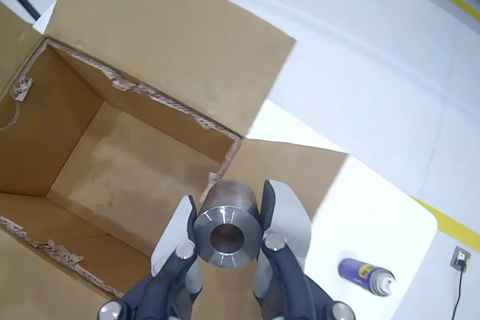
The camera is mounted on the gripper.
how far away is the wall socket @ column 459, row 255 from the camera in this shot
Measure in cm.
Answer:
The wall socket @ column 459, row 255 sits about 99.5 cm away.
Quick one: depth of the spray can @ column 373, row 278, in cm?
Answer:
Its depth is about 30.6 cm.
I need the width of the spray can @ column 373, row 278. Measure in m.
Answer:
My estimate is 0.039 m.
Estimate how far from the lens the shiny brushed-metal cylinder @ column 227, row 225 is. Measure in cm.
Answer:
It's about 10.3 cm away.
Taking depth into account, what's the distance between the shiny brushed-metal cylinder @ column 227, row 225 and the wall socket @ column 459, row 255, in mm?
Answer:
Best guess: 1517 mm.
